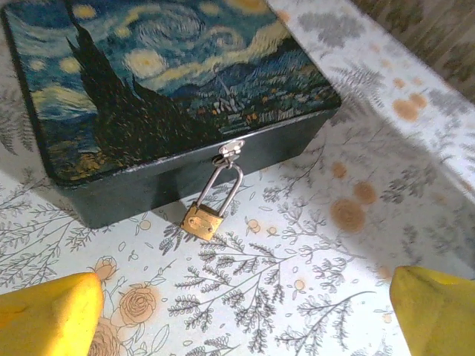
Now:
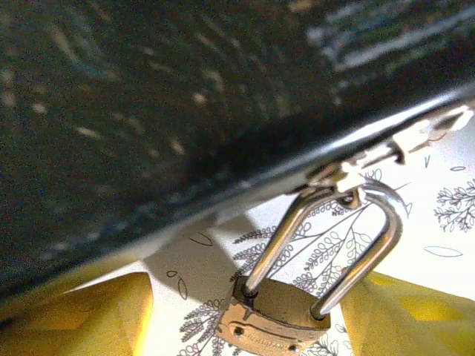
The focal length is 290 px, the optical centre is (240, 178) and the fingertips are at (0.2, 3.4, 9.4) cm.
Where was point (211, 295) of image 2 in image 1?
[176, 220]
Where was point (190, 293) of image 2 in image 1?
[168, 219]
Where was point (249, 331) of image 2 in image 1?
[196, 220]
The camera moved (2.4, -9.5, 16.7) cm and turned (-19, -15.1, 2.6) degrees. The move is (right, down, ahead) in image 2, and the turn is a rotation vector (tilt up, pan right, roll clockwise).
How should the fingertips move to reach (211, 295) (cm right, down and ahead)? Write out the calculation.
Match in image 1: (176, 220)
Lens distortion: small
Corrected for the turn = (176, 220) rotated by (19, 15.1, -2.6) degrees = (254, 124)
Disparity in y = 124 - 295 = -171 px
Pixels from centre = 124 - 178 = -54 px
Depth = (focal length * move down - pixels from centre * move ahead) / disparity = (290 * (-9.5) - (-54) * 16.7) / (-171) = (-2755 - (-901.8)) / (-171) = -1853.2 / (-171) = 10.8 cm
Right of the camera = (x - centre x) * depth / focal length = (211 - 240) * 10.8 / 290 = -1.1 cm
Down from the camera = (y - centre y) * depth / focal length = (295 - 178) * 10.8 / 290 = 4.4 cm
From the fingertips = (right, down, depth) - fingertips = (-1.1, 4.4, 10.8) - (0.2, 3.4, 9.4) = (-1.3, 1.0, 1.4) cm
Between the fingers? maybe
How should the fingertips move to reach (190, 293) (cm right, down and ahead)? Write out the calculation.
Match in image 1: (168, 219)
Lens distortion: small
Corrected for the turn = (168, 219) rotated by (19, 15.1, -2.6) degrees = (246, 123)
Disparity in y = 123 - 293 = -170 px
Pixels from centre = 123 - 178 = -55 px
Depth = (focal length * move down - pixels from centre * move ahead) / disparity = (290 * (-9.5) - (-55) * 16.7) / (-170) = (-2755 - (-918.5)) / (-170) = -1836.5 / (-170) = 10.8 cm
Right of the camera = (x - centre x) * depth / focal length = (190 - 240) * 10.8 / 290 = -1.9 cm
Down from the camera = (y - centre y) * depth / focal length = (293 - 178) * 10.8 / 290 = 4.3 cm
From the fingertips = (right, down, depth) - fingertips = (-1.9, 4.3, 10.8) - (0.2, 3.4, 9.4) = (-2.1, 0.9, 1.4) cm
Between the fingers? maybe
